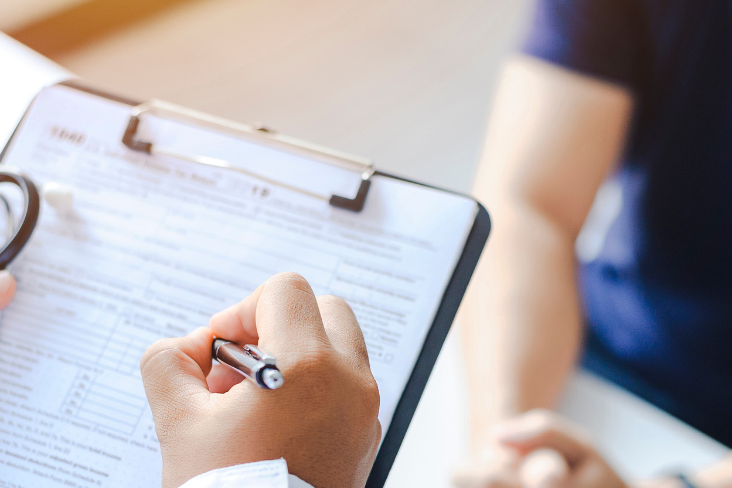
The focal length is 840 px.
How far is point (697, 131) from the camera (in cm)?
54.5
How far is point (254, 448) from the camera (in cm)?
31.0
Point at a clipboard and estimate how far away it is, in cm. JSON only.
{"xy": [337, 203], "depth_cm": 39.8}
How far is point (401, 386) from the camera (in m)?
0.365
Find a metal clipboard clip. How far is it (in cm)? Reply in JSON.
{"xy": [255, 136], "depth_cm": 41.6}
